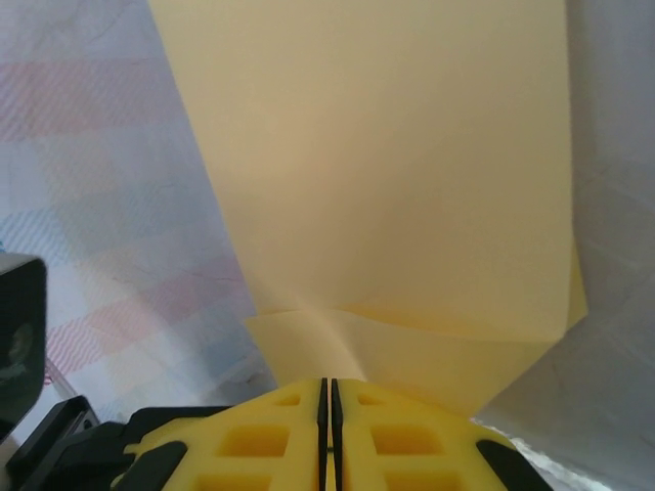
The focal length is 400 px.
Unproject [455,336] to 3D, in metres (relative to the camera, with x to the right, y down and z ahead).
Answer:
(0.026, 0.017, 0.078)

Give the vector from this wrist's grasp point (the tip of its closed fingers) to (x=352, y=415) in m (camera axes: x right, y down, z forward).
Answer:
(0.004, -0.005, -0.022)

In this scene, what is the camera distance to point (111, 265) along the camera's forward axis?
0.723ft

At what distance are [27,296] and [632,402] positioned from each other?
0.134m

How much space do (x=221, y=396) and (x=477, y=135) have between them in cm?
15.8

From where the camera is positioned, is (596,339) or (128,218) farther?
(128,218)

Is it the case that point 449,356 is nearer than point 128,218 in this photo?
Yes

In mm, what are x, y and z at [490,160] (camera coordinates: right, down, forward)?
(27, -14, 64)

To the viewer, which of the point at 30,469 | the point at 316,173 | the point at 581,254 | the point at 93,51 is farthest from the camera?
the point at 93,51

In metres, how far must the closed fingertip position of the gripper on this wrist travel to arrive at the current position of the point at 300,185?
0.050

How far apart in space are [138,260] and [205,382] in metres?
0.065

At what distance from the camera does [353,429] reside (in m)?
0.066

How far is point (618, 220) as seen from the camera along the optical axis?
58mm

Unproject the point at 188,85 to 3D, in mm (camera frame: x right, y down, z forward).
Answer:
(-37, -44, 109)

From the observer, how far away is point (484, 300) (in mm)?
72

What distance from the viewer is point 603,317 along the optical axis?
63mm

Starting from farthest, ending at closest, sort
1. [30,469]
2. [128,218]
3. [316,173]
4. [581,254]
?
[128,218] → [30,469] → [316,173] → [581,254]

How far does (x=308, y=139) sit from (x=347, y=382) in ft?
0.174

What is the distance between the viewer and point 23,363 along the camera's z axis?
10.7 cm

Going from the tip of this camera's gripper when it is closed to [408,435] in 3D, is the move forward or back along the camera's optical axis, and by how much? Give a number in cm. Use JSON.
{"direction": "back", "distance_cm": 2.3}

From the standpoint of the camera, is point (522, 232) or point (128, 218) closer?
point (522, 232)

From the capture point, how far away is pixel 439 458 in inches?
2.27

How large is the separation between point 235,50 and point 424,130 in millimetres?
52

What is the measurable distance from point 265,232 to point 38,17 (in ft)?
0.513

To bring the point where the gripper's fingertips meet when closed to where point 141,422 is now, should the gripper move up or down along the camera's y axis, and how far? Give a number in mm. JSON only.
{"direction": "down", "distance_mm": 20}

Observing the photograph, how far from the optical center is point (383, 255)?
85 millimetres

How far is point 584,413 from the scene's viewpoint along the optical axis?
0.070m
